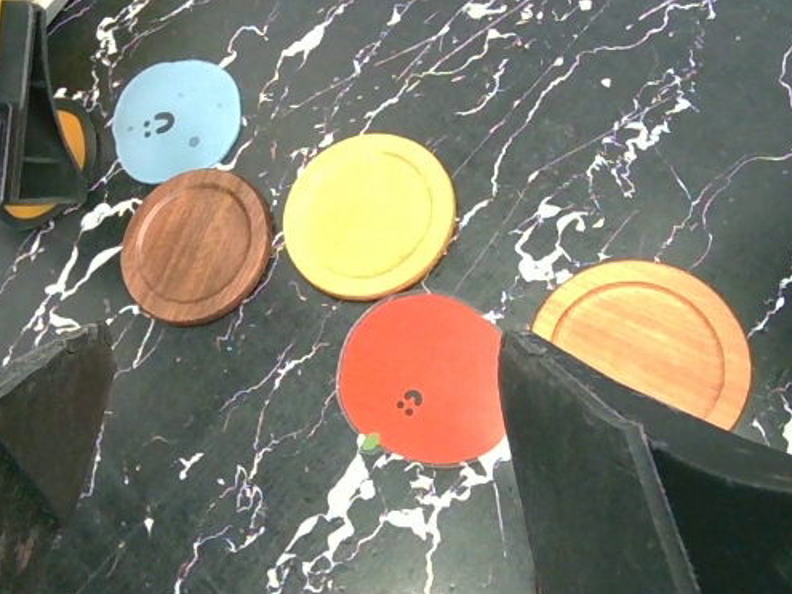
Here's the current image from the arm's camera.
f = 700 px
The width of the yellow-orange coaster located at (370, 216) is 9.0 centimetres.
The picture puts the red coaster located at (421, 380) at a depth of 32.4 centimetres.
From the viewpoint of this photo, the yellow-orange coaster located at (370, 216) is 35.3 centimetres away.
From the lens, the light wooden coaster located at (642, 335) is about 29.7 centimetres away.
